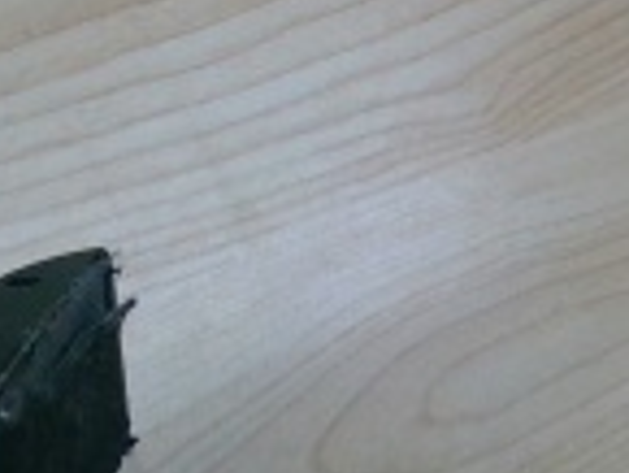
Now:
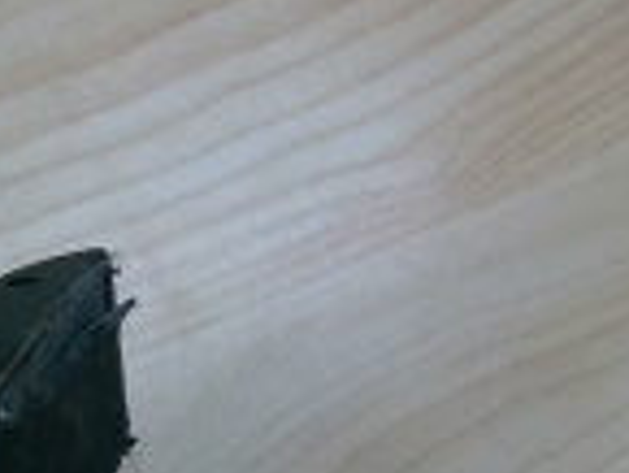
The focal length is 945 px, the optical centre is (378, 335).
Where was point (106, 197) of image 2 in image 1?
[177, 114]
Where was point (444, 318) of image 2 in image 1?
[490, 236]
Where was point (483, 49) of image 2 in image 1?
out of view
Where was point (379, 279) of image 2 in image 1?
[430, 198]
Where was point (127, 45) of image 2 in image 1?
out of view
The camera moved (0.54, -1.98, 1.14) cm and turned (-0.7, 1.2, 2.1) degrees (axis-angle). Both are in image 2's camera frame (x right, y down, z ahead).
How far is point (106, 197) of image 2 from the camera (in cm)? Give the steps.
In image 1: (177, 114)
Lens distortion: small
Corrected for the turn = (177, 114) rotated by (0.7, -1.2, -2.1) degrees = (147, 109)
Parallax in y = 109 - 197 = -88 px
Pixels from centre = 109 - 335 = -226 px
Depth = (focal length * move down - pixels from centre * move ahead) / parallax = (945 * (-1.98) - (-226) * 1.14) / (-88) = (-1871.1 - (-257.64)) / (-88) = -1613.46 / (-88) = 18.3 cm
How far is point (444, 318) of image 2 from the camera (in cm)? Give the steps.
In image 1: (490, 236)
Lens distortion: small
Corrected for the turn = (490, 236) rotated by (0.7, -1.2, -2.1) degrees = (466, 221)
Parallax in y = 221 - 318 = -97 px
Pixels from centre = 221 - 335 = -114 px
Depth = (focal length * move down - pixels from centre * move ahead) / parallax = (945 * (-1.98) - (-114) * 1.14) / (-97) = (-1871.1 - (-129.96)) / (-97) = -1741.14 / (-97) = 17.9 cm
